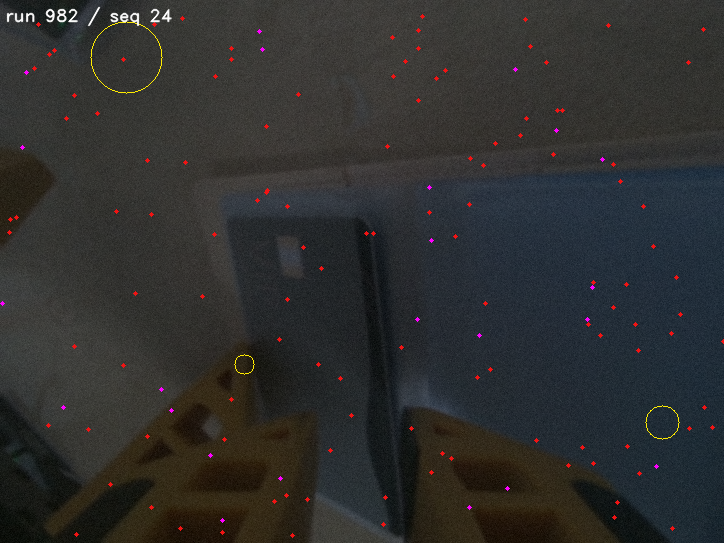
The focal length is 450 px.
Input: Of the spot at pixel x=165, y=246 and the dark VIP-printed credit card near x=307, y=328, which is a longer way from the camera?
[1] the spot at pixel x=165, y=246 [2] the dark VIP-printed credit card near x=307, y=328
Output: 1
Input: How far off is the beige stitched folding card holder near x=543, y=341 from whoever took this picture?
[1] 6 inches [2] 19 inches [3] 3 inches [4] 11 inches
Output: 3
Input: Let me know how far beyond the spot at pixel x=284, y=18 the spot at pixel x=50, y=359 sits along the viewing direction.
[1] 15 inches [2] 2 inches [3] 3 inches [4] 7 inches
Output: 4
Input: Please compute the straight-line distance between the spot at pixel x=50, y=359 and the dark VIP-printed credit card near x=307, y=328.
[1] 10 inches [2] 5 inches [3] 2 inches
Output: 1
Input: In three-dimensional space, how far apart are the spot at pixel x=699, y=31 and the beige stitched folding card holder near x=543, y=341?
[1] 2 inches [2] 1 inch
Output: 1
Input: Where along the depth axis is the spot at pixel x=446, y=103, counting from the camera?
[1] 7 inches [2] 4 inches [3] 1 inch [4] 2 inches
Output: 2
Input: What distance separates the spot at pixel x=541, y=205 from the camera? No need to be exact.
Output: 3 inches.
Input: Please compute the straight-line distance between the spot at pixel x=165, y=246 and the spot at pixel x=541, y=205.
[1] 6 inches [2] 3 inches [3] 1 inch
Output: 1
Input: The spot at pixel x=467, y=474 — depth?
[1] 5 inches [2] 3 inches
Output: 2
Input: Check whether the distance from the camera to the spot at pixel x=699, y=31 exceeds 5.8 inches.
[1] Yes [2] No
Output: 2
